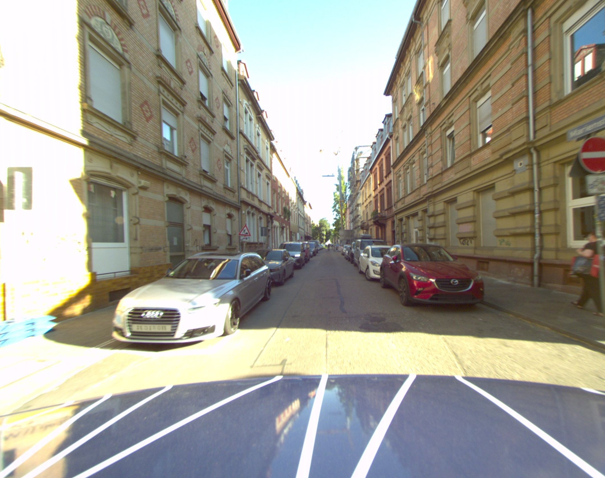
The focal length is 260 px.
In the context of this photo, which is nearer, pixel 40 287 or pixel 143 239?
pixel 40 287

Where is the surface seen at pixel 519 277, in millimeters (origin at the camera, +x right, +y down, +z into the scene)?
(6721, 1195, 7418)

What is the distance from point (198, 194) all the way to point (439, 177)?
1192 cm

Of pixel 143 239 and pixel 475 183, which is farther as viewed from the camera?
pixel 475 183

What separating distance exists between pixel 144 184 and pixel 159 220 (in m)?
1.29

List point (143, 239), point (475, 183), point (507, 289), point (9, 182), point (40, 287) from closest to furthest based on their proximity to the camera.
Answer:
point (9, 182) < point (40, 287) < point (507, 289) < point (143, 239) < point (475, 183)

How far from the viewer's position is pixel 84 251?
21.6 feet

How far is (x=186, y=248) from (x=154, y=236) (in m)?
1.97

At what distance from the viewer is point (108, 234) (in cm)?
795

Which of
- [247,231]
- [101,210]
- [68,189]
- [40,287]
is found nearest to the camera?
[40,287]

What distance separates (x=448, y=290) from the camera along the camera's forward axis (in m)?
5.39

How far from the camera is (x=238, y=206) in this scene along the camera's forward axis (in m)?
17.0

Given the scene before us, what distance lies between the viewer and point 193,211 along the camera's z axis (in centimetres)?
1160

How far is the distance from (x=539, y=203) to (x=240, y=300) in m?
8.49

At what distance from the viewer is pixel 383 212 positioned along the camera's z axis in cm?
2817

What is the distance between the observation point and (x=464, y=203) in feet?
36.0

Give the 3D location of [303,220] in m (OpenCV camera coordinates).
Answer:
(0.53, -4.26, 60.56)

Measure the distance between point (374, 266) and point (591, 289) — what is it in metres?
6.15

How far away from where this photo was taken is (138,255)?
832cm

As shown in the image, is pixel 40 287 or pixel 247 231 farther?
pixel 247 231

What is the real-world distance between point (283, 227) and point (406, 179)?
17218 mm

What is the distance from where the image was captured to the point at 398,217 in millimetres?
22197

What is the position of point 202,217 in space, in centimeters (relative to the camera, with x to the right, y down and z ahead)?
(-456, -100, 1252)
